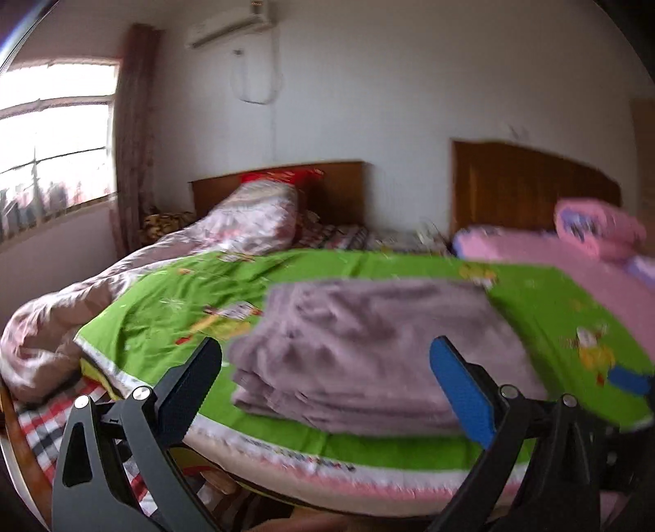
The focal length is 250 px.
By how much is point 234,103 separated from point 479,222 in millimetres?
2017

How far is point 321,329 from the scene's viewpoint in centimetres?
23.5

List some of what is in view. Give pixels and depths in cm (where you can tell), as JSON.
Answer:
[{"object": "pink bed", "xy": [573, 262]}, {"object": "pants", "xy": [368, 351], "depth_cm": 21.1}]

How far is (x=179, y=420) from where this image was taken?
64 mm

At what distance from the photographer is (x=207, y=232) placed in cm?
139.7

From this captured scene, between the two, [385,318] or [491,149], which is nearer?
[385,318]

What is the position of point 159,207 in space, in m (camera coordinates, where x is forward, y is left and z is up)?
(2.094, 1.667, 0.633)

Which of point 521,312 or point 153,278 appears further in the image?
point 153,278

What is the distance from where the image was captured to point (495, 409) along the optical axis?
56 millimetres

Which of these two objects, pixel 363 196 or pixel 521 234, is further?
pixel 363 196

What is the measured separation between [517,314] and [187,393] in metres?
0.433

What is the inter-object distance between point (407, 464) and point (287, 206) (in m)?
1.333

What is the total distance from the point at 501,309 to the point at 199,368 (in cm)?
41.7

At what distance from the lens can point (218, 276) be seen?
20.03 inches

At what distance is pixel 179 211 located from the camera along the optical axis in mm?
2056

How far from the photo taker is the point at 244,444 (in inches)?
6.49

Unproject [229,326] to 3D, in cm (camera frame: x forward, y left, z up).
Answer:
(35.8, 14.6, -8.5)

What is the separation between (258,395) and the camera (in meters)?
0.194
